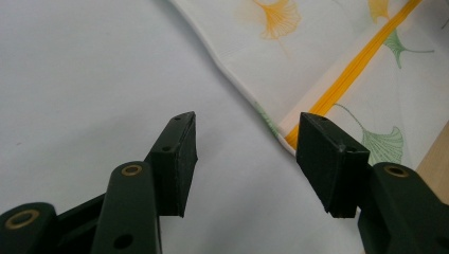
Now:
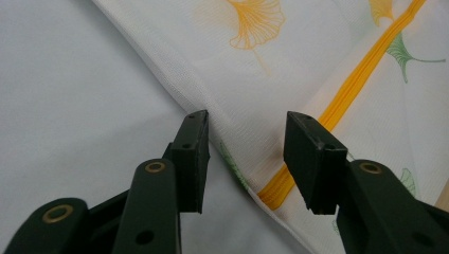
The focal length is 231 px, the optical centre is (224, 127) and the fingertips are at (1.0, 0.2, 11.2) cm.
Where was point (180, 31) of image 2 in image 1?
[224, 26]
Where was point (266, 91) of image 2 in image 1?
[286, 71]
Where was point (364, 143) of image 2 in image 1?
[364, 109]
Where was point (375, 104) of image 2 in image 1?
[374, 84]
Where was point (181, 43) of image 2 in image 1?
[225, 35]
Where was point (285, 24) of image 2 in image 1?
[301, 22]
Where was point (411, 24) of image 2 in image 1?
[404, 22]
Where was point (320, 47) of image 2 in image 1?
[328, 39]
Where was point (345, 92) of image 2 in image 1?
[349, 74]
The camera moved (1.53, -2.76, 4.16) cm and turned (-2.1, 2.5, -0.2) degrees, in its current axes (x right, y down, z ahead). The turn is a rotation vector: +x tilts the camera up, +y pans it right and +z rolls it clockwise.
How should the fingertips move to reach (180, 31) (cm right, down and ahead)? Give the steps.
Same point in image 1: (224, 26)
Lens distortion: small
With the camera's turn undone = (224, 26) rotated by (2.1, -2.5, 0.2) degrees = (214, 16)
Parallax in x = 214 - 180 = 34 px
Pixels from centre = 214 - 224 = -10 px
Depth = (focal length * move right - pixels from centre * move ahead) / parallax = (231 * 1.53 - (-10) * 4.16) / 34 = (353.43 - (-41.6)) / 34 = 395.03 / 34 = 11.6 cm
Right of the camera = (x - centre x) * depth / focal length = (180 - 224) * 11.6 / 231 = -2.2 cm
Down from the camera = (y - centre y) * depth / focal length = (31 - 127) * 11.6 / 231 = -4.8 cm
From the fingertips = (right, down, depth) - fingertips = (-2.2, -4.8, 11.6) - (1.0, 0.2, 11.2) = (-3.2, -5.0, 0.4) cm
Between the fingers? no
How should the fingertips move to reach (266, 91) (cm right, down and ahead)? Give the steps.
Same point in image 1: (286, 71)
Lens distortion: small
With the camera's turn undone = (286, 71) rotated by (2.1, -2.5, 0.2) degrees = (276, 63)
Parallax in y = 63 - 91 = -28 px
Pixels from centre = 63 - 127 = -64 px
Depth = (focal length * move down - pixels from centre * move ahead) / parallax = (231 * (-2.76) - (-64) * 4.16) / (-28) = (-637.56 - (-266.24)) / (-28) = -371.32 / (-28) = 13.3 cm
Right of the camera = (x - centre x) * depth / focal length = (266 - 224) * 13.3 / 231 = 2.4 cm
Down from the camera = (y - centre y) * depth / focal length = (91 - 127) * 13.3 / 231 = -2.1 cm
From the fingertips = (right, down, depth) - fingertips = (2.4, -2.1, 13.3) - (1.0, 0.2, 11.2) = (1.4, -2.3, 2.1) cm
Between the fingers? no
